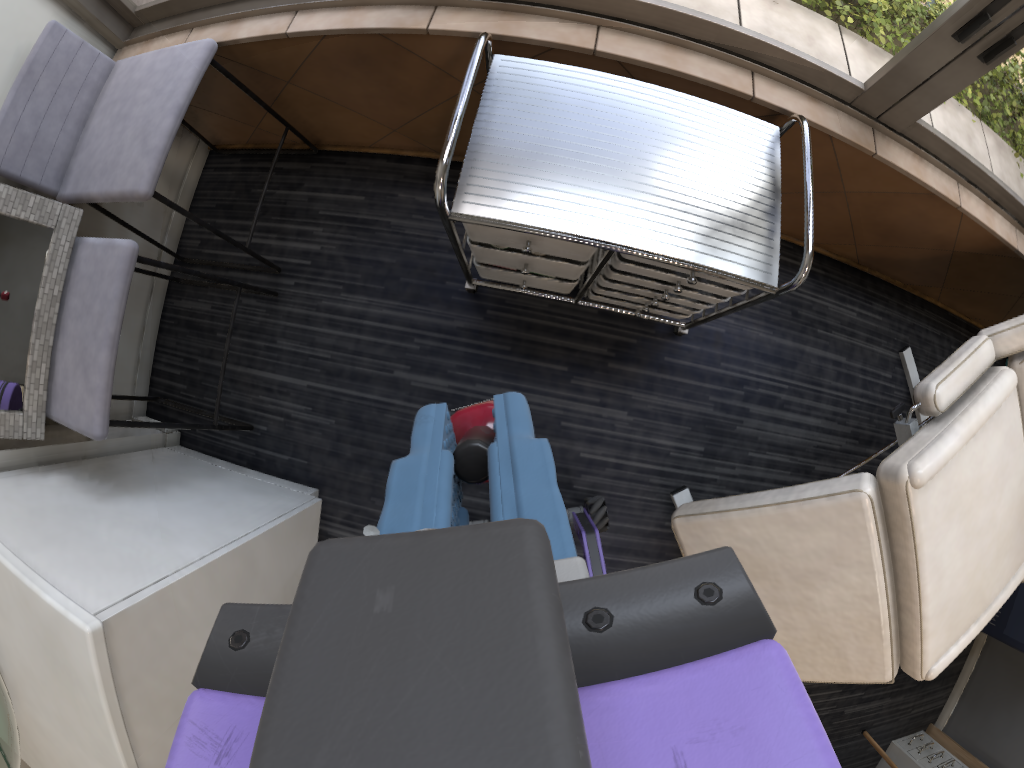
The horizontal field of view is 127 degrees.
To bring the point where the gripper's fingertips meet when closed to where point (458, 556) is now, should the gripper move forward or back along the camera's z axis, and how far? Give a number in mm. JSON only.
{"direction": "back", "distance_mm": 107}

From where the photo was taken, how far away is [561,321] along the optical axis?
123.3 centimetres

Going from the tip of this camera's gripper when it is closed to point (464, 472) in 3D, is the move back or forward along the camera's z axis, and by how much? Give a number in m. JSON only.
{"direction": "back", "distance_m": 0.026}

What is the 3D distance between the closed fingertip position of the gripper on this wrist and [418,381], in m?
1.101

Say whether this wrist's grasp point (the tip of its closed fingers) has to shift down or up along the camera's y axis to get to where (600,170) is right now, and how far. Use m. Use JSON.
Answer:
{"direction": "up", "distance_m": 0.364}

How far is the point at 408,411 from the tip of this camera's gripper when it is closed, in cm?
110.7

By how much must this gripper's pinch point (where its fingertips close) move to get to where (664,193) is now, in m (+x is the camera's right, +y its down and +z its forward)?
(0.263, -0.330, 0.530)

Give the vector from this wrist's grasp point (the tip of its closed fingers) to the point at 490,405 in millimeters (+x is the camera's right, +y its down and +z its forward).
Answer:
(4, -9, 16)

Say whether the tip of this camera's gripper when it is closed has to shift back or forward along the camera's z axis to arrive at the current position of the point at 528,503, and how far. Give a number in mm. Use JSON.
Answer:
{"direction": "back", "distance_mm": 56}

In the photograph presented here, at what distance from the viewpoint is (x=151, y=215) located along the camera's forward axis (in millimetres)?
1078

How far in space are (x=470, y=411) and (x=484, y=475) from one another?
0.146 feet

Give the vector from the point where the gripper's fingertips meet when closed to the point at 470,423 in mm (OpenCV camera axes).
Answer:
(-3, -2, 11)

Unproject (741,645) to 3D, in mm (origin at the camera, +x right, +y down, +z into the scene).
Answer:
(33, 37, 53)

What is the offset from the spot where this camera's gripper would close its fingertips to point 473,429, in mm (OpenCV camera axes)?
(-1, -1, -1)

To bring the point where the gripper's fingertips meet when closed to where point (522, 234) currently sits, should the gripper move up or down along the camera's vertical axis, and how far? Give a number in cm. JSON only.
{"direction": "up", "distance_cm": 26.9}

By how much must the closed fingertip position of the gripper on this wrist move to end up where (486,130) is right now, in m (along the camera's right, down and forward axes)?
(-0.031, -0.439, 0.533)

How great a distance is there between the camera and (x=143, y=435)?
1055mm

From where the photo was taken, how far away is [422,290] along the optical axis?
4.052ft
